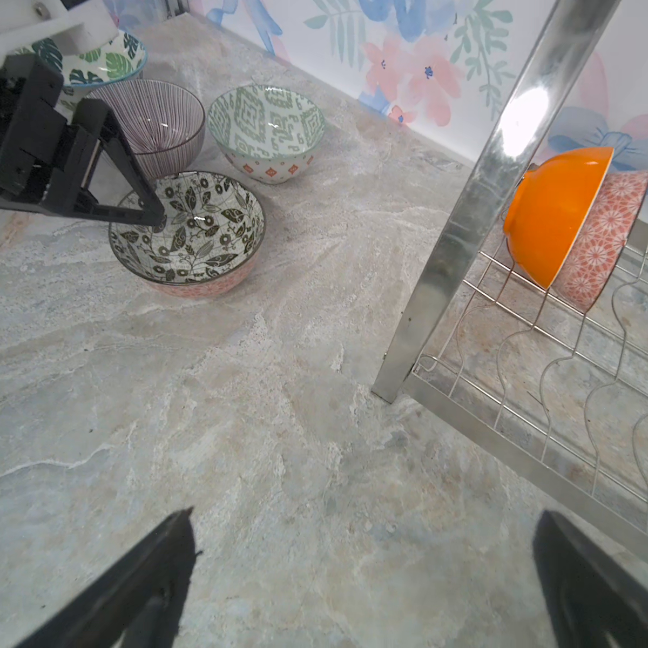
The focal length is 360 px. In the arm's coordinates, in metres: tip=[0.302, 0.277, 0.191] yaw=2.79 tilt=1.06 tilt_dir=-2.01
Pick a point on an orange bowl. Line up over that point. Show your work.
Orange bowl: at (554, 214)
Spot straight below the gripper: (319, 560)
Error right in the picture ≈ 0.163 m
Error up in the picture ≈ 0.213 m
Picture right, in the arm's axes = (cos(yaw), sin(yaw)) = (cos(2.79), sin(2.79)) = (-0.939, 0.344)
Picture up, in the arm's axes = (-sin(yaw), cos(yaw)) = (-0.344, -0.939)
Move = error right × picture right + error up × picture up = 0.163 × (-0.939, 0.344) + 0.213 × (-0.344, -0.939) = (-0.226, -0.144) m
Target = tip + move = (0.302, 0.277) + (-0.226, -0.144) = (0.076, 0.133) m
Length of the move = √((-0.226)² + (-0.144)²) = 0.268 m
Lined up before the move (within 0.02 m)? 0.268 ≥ 0.02, so no
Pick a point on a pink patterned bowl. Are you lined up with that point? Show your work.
Pink patterned bowl: at (600, 241)
Spot straight below the gripper: (319, 560)
Error right in the picture ≈ 0.192 m
Error up in the picture ≈ 0.189 m
Picture right, in the arm's axes = (cos(yaw), sin(yaw)) = (cos(2.79), sin(2.79)) = (-0.939, 0.344)
Picture up, in the arm's axes = (-sin(yaw), cos(yaw)) = (-0.344, -0.939)
Move = error right × picture right + error up × picture up = 0.192 × (-0.939, 0.344) + 0.189 × (-0.344, -0.939) = (-0.245, -0.111) m
Target = tip + move = (0.302, 0.277) + (-0.245, -0.111) = (0.057, 0.166) m
Length of the move = √((-0.245)² + (-0.111)²) = 0.269 m
Lined up (within 0.02 m)? 0.269 ≥ 0.02, so no
